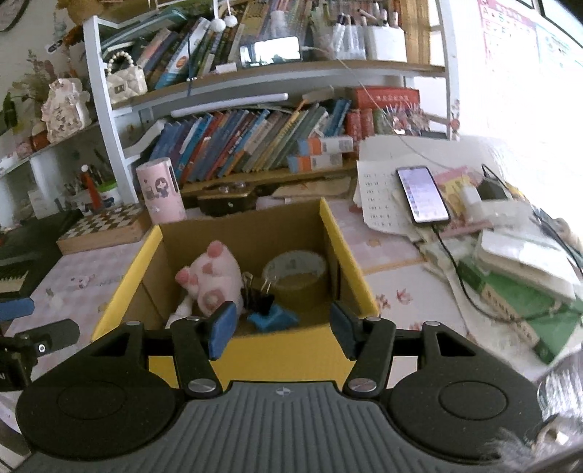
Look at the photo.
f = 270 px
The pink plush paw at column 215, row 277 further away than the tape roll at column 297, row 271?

No.

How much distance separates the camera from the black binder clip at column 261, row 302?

313 mm.

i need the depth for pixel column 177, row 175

732 mm.

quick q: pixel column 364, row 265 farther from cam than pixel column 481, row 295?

Yes.

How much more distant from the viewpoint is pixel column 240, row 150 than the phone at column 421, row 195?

257 mm.

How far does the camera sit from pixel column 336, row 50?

510 mm.

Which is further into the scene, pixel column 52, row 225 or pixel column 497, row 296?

Pixel column 52, row 225.

